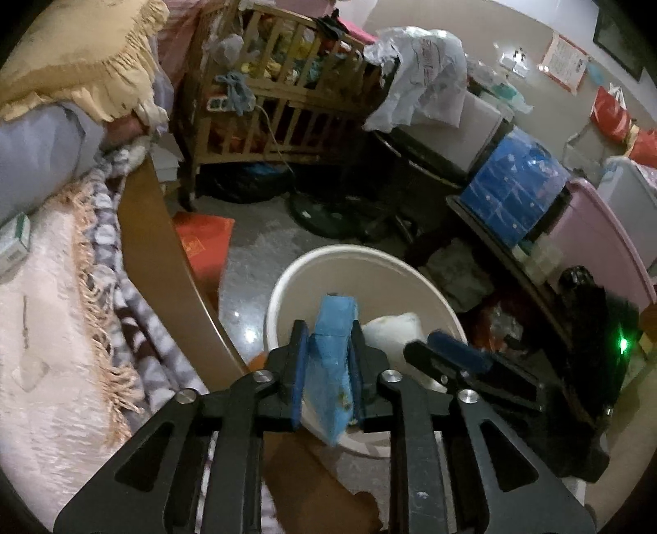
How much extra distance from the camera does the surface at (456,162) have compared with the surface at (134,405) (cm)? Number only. 78.6
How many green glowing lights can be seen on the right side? One
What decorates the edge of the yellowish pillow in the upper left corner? It has a fringed, tasselled trim along its edge.
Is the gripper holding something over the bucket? Yes, it is.
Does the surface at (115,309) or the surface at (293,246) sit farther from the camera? surface at (293,246)
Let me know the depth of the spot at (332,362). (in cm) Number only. 11.1
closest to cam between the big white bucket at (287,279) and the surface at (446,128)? big white bucket at (287,279)
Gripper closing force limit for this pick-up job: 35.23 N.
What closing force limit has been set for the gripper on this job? The gripper's closing force limit is 35.23 N.
